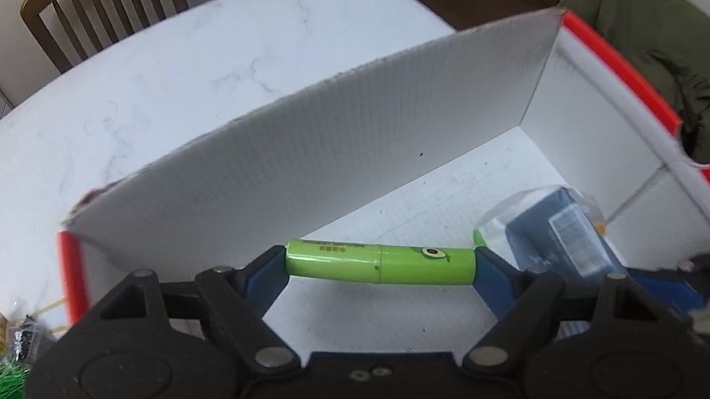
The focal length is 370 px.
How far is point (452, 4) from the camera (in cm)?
159.2
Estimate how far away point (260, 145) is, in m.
0.144
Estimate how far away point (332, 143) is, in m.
0.169
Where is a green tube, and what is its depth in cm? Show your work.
Pixel: (321, 260)
Endpoints: (379, 283), (381, 244)
Span in the image = √((381 − 379)² + (283 − 244)²) = 39 px
Actual span ≈ 1.6 cm
Depth = focal length × actual span / span in the image = 370 × 1.6 / 39 = 15.2 cm
